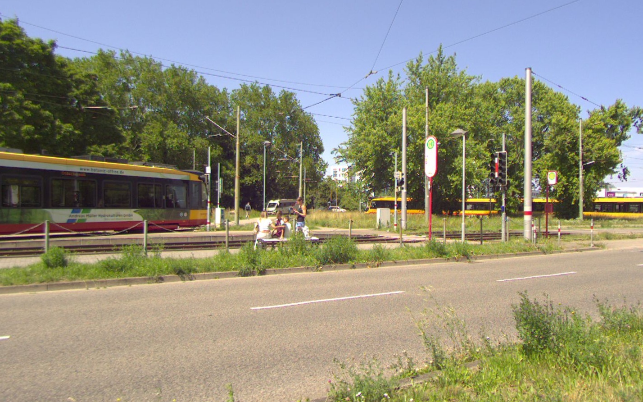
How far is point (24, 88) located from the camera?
34.7m

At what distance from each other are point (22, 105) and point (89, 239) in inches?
933

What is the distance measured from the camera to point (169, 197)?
23.9m

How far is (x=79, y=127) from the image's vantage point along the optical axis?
130 ft

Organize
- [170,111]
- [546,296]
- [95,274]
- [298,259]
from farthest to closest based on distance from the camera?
[170,111] → [298,259] → [95,274] → [546,296]

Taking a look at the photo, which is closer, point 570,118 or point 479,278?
point 479,278

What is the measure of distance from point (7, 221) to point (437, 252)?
15964 millimetres

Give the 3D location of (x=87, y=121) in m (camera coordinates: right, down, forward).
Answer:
(-21.08, -6.84, 39.78)

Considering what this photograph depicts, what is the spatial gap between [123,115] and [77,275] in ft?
222

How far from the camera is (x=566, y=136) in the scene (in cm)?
4882

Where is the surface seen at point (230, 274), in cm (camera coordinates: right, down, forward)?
(-207, 161, 1005)

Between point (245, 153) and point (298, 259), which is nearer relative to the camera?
point (298, 259)

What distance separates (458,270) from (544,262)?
12.4ft

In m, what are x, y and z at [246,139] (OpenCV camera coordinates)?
(-13.09, -10.36, 77.31)

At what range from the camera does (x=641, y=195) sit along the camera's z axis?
6264 cm

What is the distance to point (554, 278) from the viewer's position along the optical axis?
384 inches

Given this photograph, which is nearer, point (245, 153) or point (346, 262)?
point (346, 262)

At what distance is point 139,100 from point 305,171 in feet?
97.6

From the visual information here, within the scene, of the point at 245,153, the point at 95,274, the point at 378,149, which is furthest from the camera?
the point at 245,153

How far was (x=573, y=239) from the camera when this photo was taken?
66.0 ft

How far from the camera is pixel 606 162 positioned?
52790 millimetres

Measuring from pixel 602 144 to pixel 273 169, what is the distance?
166 ft

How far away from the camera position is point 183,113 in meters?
72.9
